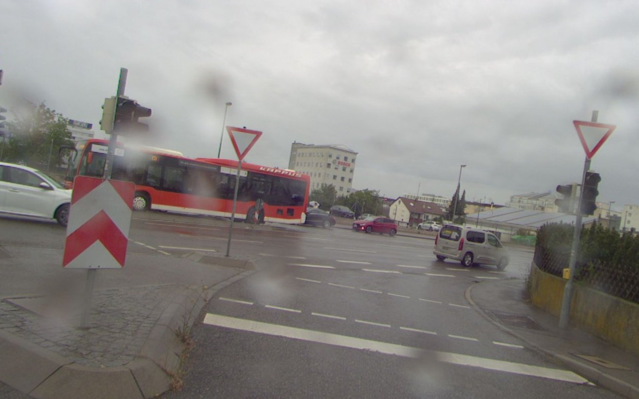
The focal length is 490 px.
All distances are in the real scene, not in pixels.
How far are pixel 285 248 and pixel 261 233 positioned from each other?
4586 millimetres

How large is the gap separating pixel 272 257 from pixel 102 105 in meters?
6.91

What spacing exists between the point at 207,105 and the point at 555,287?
9027 mm

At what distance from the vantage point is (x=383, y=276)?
47.2 feet

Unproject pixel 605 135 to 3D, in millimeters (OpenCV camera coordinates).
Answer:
(5667, -1217, 9302)

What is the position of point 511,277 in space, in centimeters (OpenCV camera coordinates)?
(802, 313, 1992)

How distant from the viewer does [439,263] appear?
2235cm

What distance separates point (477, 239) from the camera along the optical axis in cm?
2250

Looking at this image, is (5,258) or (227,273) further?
(227,273)

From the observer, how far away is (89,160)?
870 inches

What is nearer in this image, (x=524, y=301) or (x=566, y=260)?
(x=566, y=260)

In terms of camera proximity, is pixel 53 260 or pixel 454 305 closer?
pixel 53 260

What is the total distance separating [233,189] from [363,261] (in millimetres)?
12766

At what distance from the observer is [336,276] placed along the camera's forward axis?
495 inches

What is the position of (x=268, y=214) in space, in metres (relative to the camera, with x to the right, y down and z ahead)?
(-2.78, 0.82, 27.48)

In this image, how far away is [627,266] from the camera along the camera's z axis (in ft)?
28.5

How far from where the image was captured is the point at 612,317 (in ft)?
28.0

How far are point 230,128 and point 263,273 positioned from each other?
3236 mm

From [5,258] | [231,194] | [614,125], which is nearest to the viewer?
[5,258]

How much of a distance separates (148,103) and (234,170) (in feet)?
72.0

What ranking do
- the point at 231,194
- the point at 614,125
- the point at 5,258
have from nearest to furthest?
the point at 5,258 < the point at 614,125 < the point at 231,194

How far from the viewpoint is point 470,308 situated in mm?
10757

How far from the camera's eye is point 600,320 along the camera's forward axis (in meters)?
8.89
